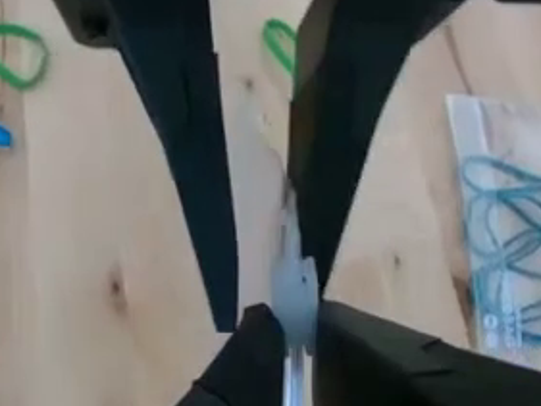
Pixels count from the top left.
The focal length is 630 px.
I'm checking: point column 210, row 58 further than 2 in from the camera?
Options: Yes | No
Yes
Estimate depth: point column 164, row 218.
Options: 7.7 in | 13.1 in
13.1 in
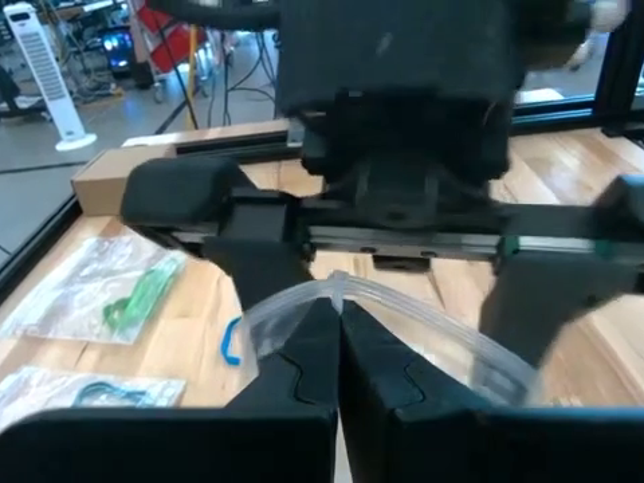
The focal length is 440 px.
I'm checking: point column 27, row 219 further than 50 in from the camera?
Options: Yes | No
Yes
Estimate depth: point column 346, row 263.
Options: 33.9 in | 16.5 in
16.5 in
